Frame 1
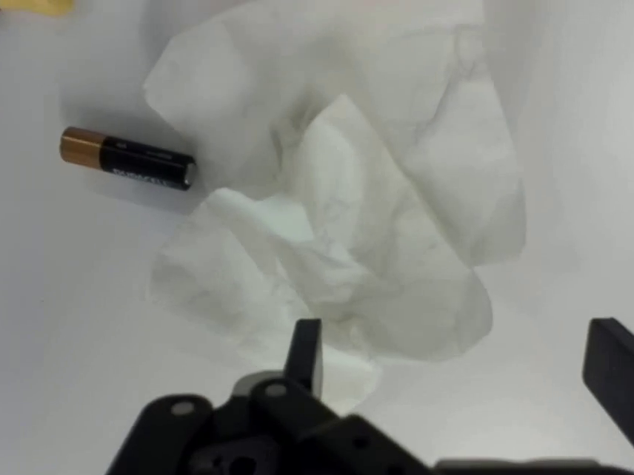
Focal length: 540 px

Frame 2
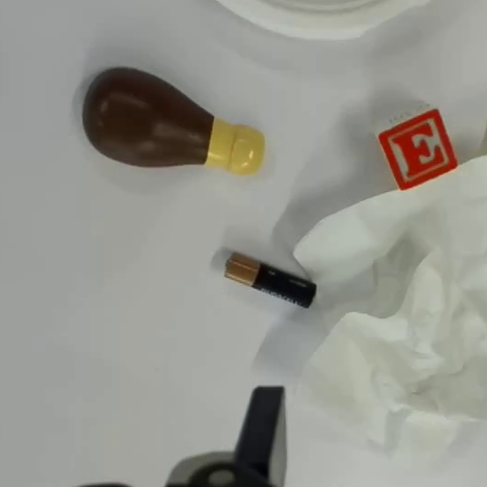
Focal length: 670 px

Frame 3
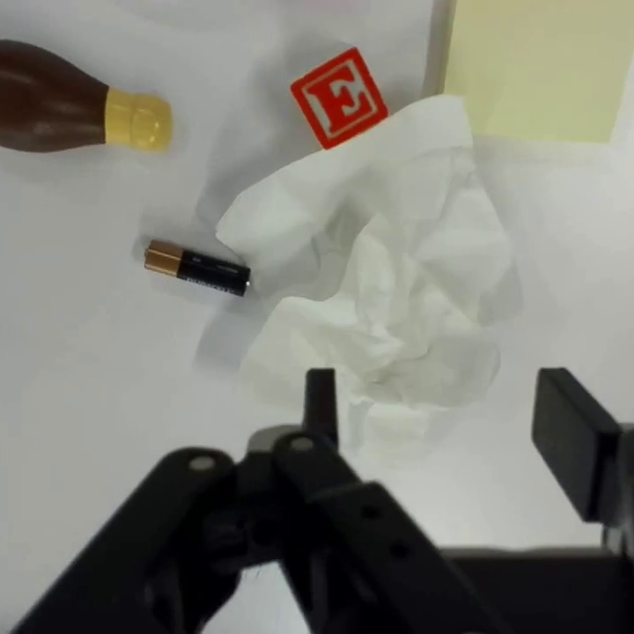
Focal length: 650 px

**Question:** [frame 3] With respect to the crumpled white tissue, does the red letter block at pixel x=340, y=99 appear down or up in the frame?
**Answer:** Up

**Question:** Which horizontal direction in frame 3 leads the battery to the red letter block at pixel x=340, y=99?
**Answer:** Right

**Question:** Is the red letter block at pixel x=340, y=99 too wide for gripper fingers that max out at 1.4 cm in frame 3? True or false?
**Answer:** True

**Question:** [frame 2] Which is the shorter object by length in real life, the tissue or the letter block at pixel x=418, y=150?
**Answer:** The letter block

